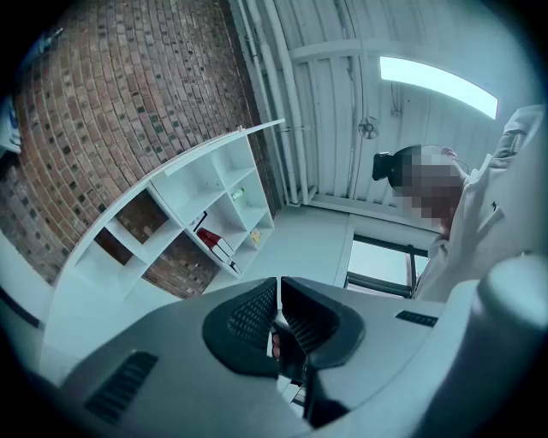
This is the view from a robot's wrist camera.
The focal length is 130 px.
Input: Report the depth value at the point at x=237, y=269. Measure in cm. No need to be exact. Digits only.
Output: 100
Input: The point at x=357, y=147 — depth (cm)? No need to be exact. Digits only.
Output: 129
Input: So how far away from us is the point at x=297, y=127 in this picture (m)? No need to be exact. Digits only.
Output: 1.14
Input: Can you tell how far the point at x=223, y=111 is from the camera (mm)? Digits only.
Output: 883
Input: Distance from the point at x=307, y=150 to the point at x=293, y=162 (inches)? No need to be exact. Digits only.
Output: 13
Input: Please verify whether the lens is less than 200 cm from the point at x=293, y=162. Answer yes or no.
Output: Yes
